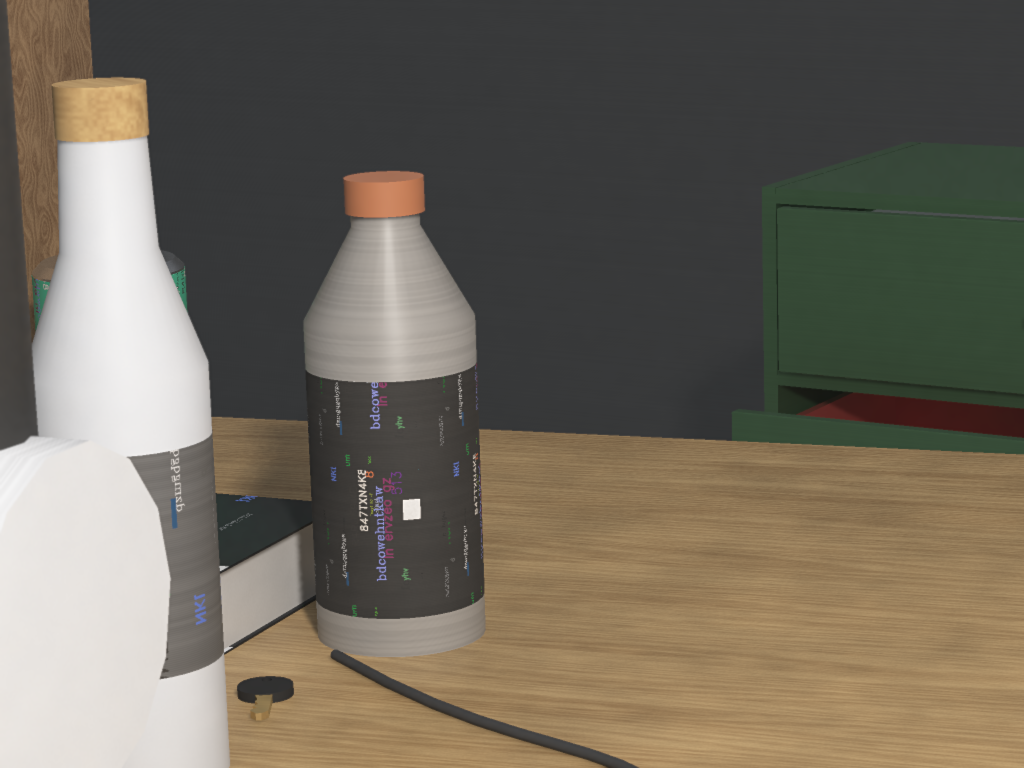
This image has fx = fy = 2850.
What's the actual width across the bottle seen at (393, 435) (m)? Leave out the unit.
0.064
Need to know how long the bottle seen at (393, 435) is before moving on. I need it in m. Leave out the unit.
0.182
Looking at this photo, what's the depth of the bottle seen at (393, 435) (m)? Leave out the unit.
1.052
